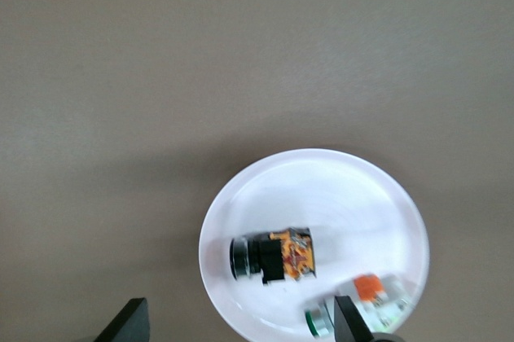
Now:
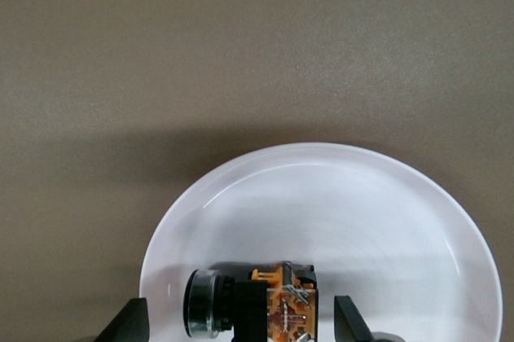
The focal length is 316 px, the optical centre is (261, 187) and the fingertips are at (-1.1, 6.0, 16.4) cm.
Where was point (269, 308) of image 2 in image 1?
[283, 253]
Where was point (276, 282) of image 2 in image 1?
[285, 238]
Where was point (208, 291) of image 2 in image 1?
[244, 249]
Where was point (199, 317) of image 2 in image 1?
[240, 266]
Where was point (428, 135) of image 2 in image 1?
[370, 136]
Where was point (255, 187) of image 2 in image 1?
[265, 181]
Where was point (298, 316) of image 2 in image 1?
[301, 256]
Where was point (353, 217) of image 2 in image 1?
[330, 193]
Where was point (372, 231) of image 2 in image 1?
[343, 201]
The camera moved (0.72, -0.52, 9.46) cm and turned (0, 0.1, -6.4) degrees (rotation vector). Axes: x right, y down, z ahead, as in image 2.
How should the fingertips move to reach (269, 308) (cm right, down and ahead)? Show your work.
Match in image 1: (283, 253)
Lens distortion: small
Without the rotation = (283, 253) rotated by (0, -0.1, 6.4) degrees = (275, 255)
Shift in y = 255 − 308 = -53 px
Pixels from centre = 255 − 187 = 68 px
Depth = (focal length × move down − pixels from centre × move ahead) / shift = (316 × (-0.52) − 68 × 9.46) / (-53) = (-164.32 − 643.28) / (-53) = -807.6 / (-53) = 15.2 cm
Right of the camera = (x − centre x) × depth / focal length = (269 − 261) × 15.2 / 316 = 0.4 cm
Down from the camera = (y − centre y) × depth / focal length = (308 − 187) × 15.2 / 316 = 5.8 cm
From the fingertips = (right, down, depth) − fingertips = (0.4, 5.8, 15.2) − (-1.1, 6.0, 16.4) = (1.5, -0.2, -1.2) cm
If I closed now, would that point be between the fingertips? yes
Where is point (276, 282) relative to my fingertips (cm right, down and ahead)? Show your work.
Match in image 1: (285, 238)
Lens distortion: small
Without the rotation = (285, 238) rotated by (0, -0.1, 6.4) degrees = (279, 240)
Shift in y = 240 − 282 = -42 px
Pixels from centre = 240 − 187 = 53 px
Depth = (focal length × move down − pixels from centre × move ahead) / shift = (316 × (-0.52) − 53 × 9.46) / (-42) = (-164.32 − 501.38) / (-42) = -665.7 / (-42) = 15.9 cm
Right of the camera = (x − centre x) × depth / focal length = (276 − 261) × 15.9 / 316 = 0.8 cm
Down from the camera = (y − centre y) × depth / focal length = (282 − 187) × 15.9 / 316 = 4.8 cm
From the fingertips = (right, down, depth) − fingertips = (0.8, 4.8, 15.9) − (-1.1, 6.0, 16.4) = (1.9, -1.2, -0.5) cm
If I closed now, would that point be between the fingertips? maybe
